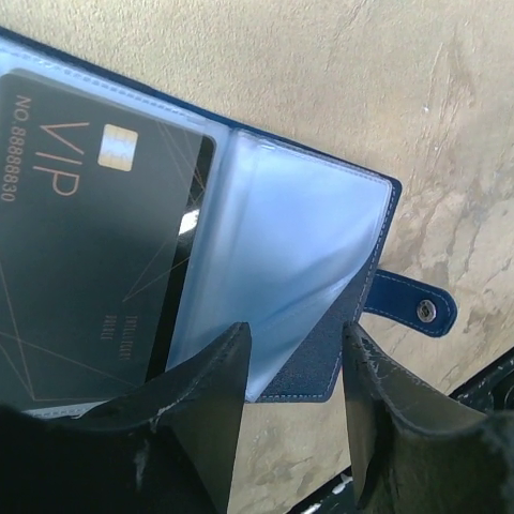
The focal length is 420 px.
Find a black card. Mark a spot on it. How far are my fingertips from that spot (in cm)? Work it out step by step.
Where the fingertips would meet: at (294, 330), depth: about 14.8 cm
Black card: at (92, 187), depth: about 10.8 cm
Ahead = object depth - fingertip depth = 10.8 - 14.8 = -4.0 cm
Right of the fingertips: about -5.1 cm
Down from the fingertips: about -4.4 cm
Distance = sqrt(ahead^2 + right^2 + down^2) = sqrt((-4.0)^2 + (-5.1)^2 + (-4.4)^2) = 7.8 cm
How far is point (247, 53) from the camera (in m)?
0.138
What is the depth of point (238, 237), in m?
0.136
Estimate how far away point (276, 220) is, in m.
0.140
